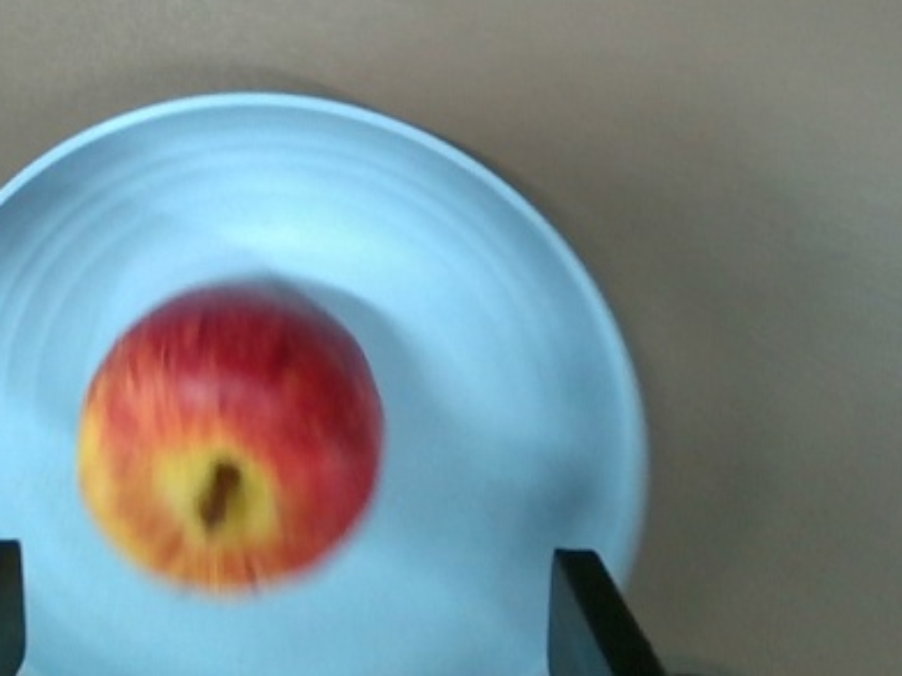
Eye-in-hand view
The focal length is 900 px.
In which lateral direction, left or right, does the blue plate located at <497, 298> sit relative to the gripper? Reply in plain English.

With the gripper as reference, the blue plate located at <497, 298> sits to the right.

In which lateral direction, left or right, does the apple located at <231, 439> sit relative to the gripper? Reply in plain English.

With the gripper as reference, the apple located at <231, 439> sits to the left.

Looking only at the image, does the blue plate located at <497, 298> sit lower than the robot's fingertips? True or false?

False.

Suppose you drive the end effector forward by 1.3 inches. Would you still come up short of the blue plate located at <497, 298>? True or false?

true

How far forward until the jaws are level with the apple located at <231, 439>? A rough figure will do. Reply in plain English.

Ignoring sideways offset, the apple located at <231, 439> is ahead of the fingertips along the gripper's pointing direction by 4 centimeters.

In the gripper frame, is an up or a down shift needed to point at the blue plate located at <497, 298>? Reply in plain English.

For pointing at the blue plate located at <497, 298>, the required vertical shift in the gripper frame is up.

